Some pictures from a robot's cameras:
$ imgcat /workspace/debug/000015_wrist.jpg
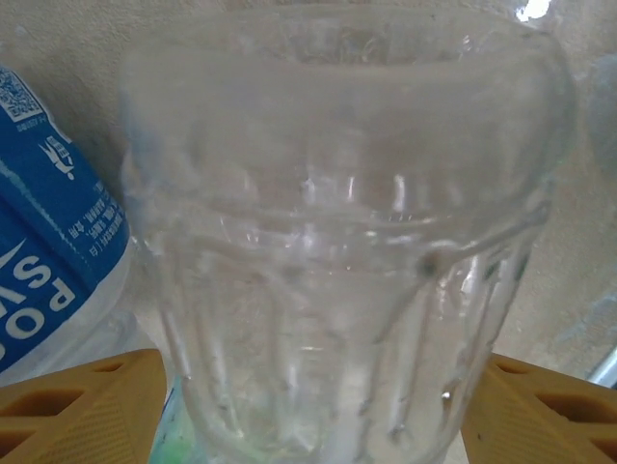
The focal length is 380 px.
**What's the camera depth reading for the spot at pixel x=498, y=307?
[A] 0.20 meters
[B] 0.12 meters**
B

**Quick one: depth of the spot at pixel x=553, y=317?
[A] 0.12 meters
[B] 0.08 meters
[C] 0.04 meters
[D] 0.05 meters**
A

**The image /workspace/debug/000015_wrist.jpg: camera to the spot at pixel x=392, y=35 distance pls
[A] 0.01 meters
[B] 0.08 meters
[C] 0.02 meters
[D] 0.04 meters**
B

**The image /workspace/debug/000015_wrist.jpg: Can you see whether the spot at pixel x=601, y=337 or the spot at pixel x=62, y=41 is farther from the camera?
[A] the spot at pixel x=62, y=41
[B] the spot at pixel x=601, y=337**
B

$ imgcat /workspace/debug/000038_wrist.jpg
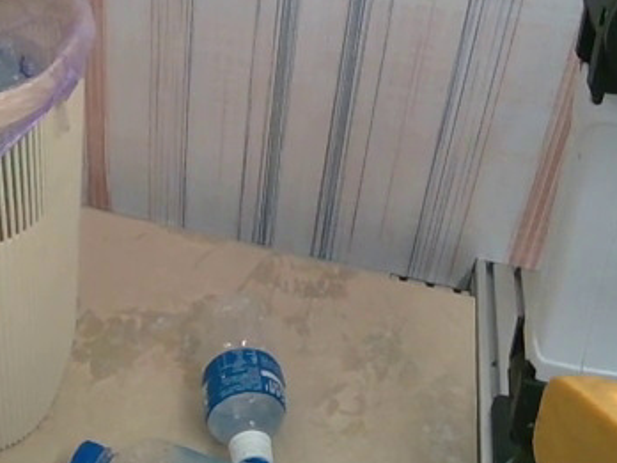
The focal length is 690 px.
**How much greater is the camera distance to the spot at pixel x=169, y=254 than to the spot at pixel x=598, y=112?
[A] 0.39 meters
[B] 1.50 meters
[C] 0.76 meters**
A

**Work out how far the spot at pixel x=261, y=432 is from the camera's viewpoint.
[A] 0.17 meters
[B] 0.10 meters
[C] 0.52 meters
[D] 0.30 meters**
C

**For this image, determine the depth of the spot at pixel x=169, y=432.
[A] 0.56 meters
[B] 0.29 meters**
A

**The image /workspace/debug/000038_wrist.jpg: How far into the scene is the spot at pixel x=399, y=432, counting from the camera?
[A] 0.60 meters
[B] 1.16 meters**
A

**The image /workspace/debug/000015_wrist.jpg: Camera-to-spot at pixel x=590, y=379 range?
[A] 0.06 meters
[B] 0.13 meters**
B

